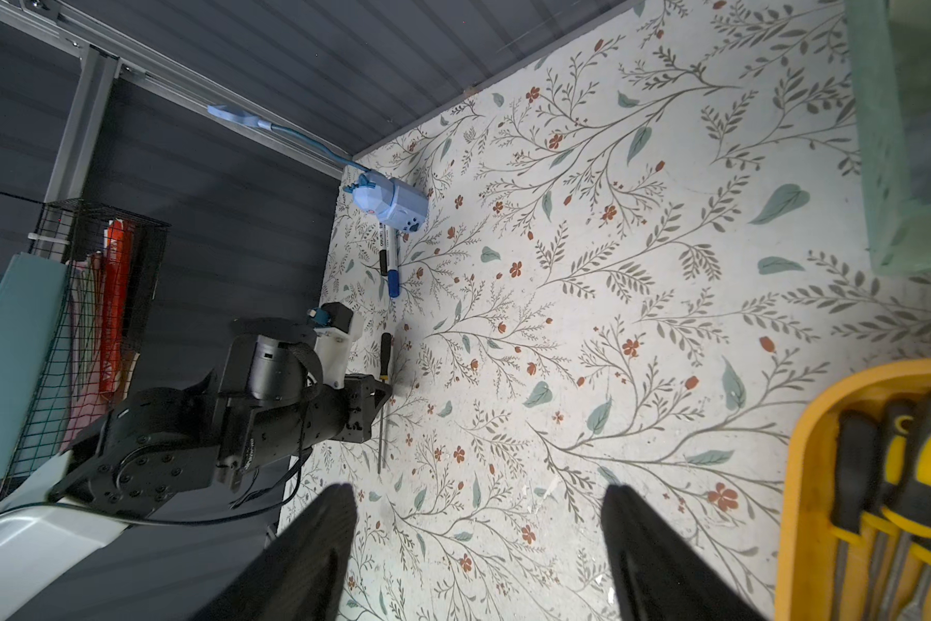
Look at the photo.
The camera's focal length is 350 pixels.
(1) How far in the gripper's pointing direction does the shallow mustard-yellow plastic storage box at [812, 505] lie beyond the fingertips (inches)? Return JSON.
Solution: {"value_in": 2.4}
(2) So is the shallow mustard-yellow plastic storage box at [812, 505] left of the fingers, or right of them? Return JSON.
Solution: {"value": "right"}
